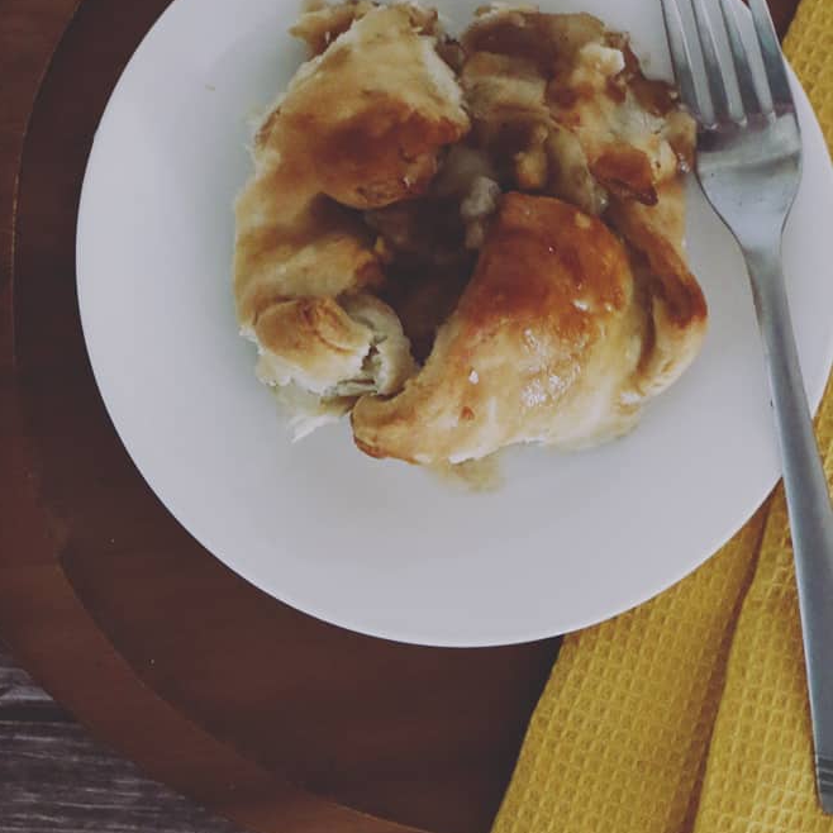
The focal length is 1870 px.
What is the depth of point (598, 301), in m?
0.378
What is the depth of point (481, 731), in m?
0.419
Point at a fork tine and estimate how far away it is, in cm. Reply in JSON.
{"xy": [760, 17], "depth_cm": 41.4}
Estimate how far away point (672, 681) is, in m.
0.416
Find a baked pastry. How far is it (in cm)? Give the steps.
Pixel: (467, 233)
Edges: (255, 161), (703, 313)
Size in pixels = sqrt((703 - 255)^2 + (313 - 161)^2) = 473 px
Real size: about 9.9 cm
Depth = focal length * real size / size in pixels = 1870 * 9.9 / 473 = 39.1 cm
